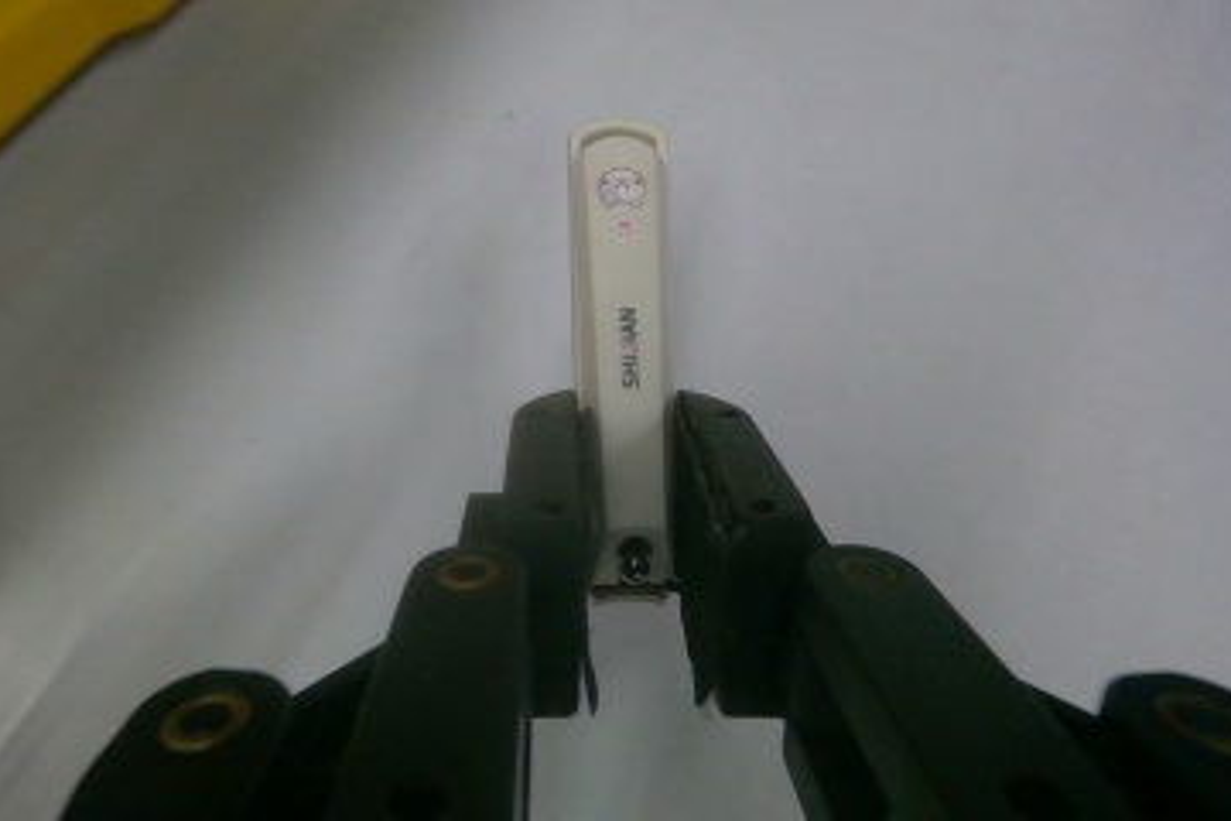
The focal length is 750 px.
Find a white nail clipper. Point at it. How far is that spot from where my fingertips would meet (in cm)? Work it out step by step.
Where the fingertips would meet: pixel (617, 460), depth ≈ 11.4 cm
White nail clipper: pixel (617, 148), depth ≈ 9.4 cm
Ahead = object depth − fingertip depth = 9.4 − 11.4 = -2.0 cm
Right of the fingertips ≈ -0.2 cm
Down from the fingertips ≈ -4.1 cm
Total distance = √(ahead² + right² + down²) = √((-2.0)² + (-0.2)² + (-4.1)²) = 4.6 cm
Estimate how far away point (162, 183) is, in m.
0.151
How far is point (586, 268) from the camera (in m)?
0.094
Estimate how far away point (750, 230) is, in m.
0.160
